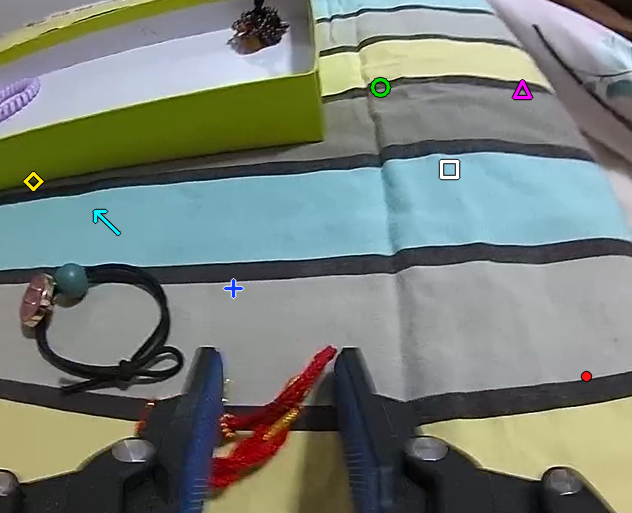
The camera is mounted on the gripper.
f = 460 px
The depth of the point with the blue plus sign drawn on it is 0.151 m.
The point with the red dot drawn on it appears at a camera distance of 0.115 m.
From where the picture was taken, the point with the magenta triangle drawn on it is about 0.201 m away.
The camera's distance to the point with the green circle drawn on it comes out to 0.210 m.
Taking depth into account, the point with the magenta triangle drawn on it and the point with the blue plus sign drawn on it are 0.167 m apart.
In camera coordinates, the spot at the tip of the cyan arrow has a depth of 0.183 m.
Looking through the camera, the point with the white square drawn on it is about 0.171 m away.
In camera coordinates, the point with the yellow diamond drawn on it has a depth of 0.201 m.
